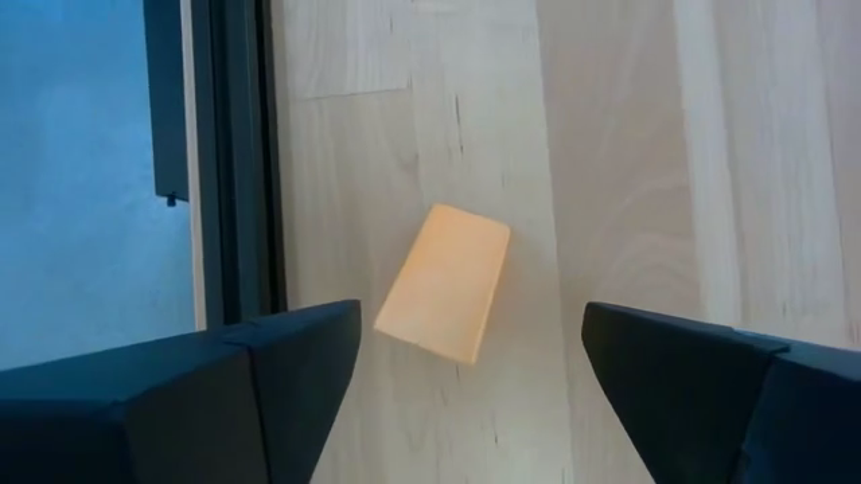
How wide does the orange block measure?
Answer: 33 mm.
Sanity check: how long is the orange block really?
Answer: 50 mm.
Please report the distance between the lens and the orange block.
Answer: 152 mm.
